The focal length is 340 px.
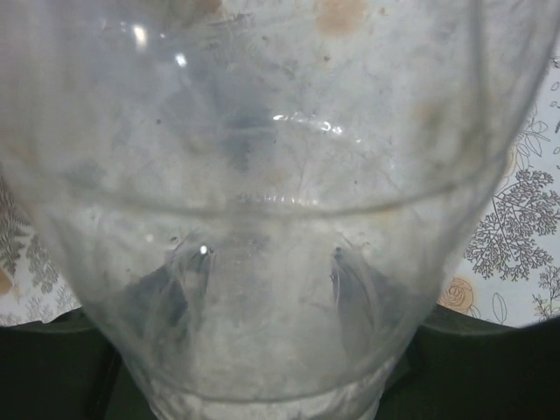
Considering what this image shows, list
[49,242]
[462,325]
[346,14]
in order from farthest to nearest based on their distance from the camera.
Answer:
[49,242]
[346,14]
[462,325]

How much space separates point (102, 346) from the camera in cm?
6.0

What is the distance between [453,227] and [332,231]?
0.092 m

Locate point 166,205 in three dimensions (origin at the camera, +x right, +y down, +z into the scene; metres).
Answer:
(-0.104, -0.008, 0.335)

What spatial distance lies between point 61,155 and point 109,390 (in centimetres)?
39.1

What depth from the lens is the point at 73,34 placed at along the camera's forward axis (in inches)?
15.00

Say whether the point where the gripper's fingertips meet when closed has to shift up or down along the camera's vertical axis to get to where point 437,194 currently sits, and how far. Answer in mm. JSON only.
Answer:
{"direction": "up", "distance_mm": 32}

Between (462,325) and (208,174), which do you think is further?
(208,174)

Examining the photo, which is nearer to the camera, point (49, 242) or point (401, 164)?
point (401, 164)

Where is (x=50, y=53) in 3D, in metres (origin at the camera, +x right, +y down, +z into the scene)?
(-0.252, -0.180, 0.384)

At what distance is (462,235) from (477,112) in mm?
95

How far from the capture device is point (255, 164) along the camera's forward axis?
31.1 cm

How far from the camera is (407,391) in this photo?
0.065m

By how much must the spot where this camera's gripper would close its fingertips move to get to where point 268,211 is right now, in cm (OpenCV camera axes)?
(-0.3, -2.0, 15.2)

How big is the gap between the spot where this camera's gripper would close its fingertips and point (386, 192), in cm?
15.9

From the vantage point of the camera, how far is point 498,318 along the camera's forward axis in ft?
0.797

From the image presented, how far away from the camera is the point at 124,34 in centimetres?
37.1

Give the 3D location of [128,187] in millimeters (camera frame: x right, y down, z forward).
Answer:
(-149, -26, 352)

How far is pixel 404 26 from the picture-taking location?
0.924 feet

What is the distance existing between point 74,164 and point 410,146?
0.343 meters

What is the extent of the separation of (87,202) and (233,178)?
169 mm

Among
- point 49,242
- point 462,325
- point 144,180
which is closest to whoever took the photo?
point 462,325

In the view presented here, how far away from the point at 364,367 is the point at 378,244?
18.9 centimetres

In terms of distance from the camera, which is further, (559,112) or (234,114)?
(234,114)

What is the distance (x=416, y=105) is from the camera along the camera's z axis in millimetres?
273

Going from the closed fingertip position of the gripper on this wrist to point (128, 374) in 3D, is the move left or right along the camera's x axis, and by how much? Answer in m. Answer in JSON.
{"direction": "left", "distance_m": 0.029}

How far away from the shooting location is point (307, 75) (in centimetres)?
30.3
